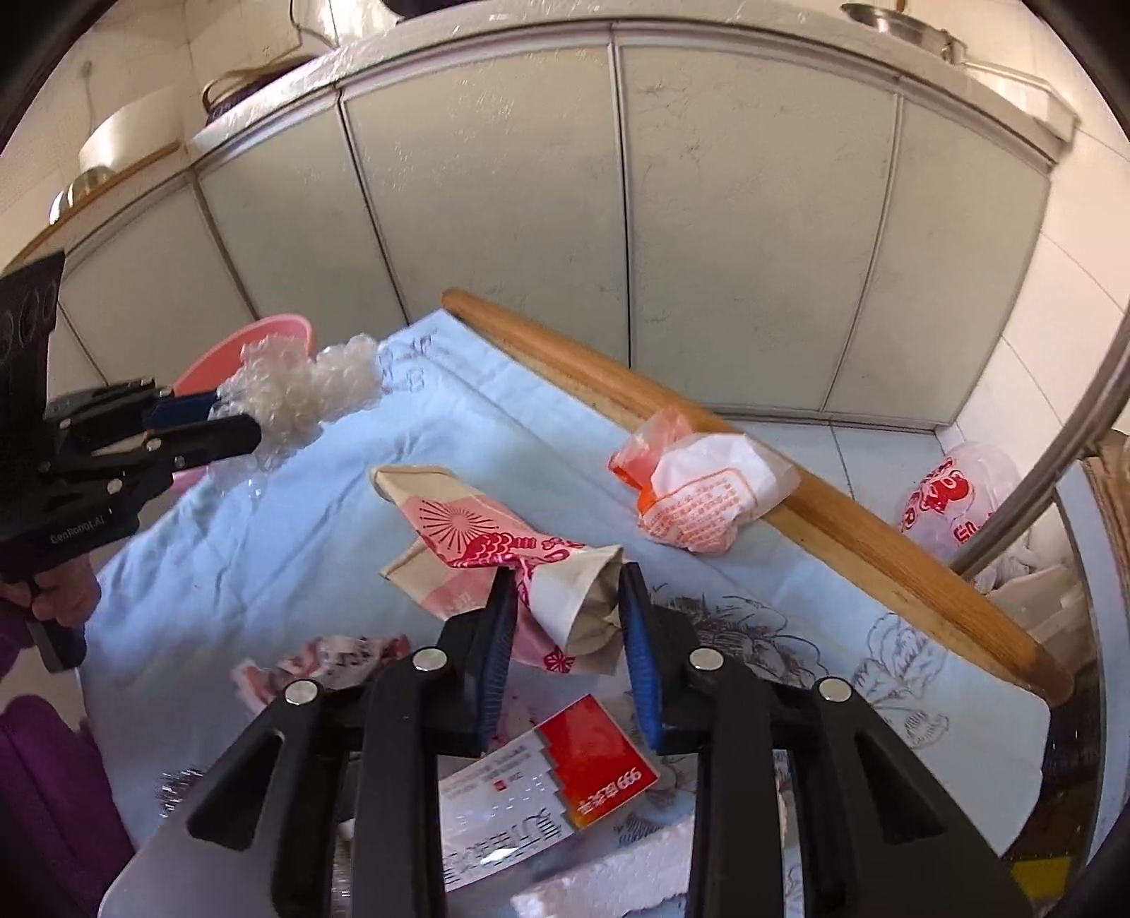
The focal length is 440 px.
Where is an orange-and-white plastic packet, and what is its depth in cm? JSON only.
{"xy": [700, 486], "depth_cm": 15.6}
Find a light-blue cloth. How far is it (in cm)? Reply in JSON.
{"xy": [233, 578], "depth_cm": 19.7}
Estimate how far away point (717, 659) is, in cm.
7.6
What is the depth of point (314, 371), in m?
0.15
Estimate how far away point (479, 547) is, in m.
0.13
